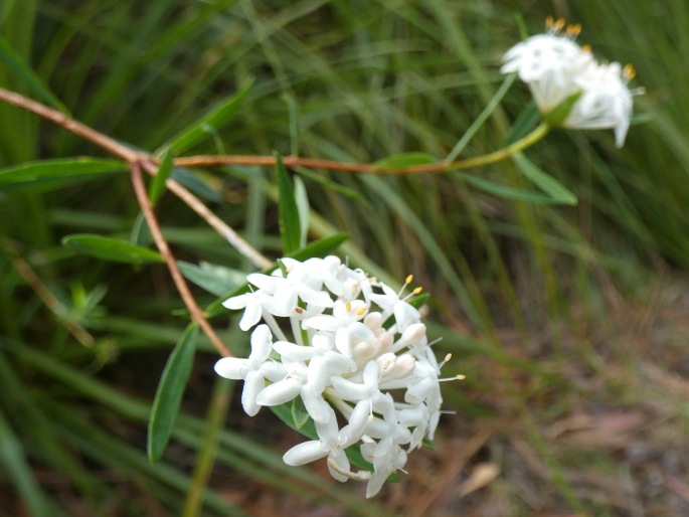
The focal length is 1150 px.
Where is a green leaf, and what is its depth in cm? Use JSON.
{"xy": [297, 254], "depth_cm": 14.1}
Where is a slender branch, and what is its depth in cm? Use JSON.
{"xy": [370, 167], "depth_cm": 17.0}
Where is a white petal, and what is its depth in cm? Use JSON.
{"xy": [252, 392], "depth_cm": 12.1}
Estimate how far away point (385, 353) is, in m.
0.13
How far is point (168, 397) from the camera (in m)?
0.14
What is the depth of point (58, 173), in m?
0.16
